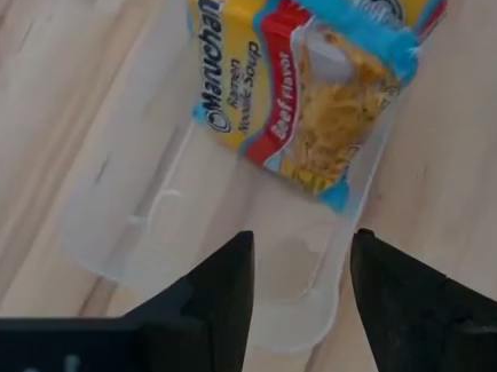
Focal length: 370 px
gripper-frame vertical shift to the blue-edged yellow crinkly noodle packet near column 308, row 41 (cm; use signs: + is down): -5.9
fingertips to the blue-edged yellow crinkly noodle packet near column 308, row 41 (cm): 8.9
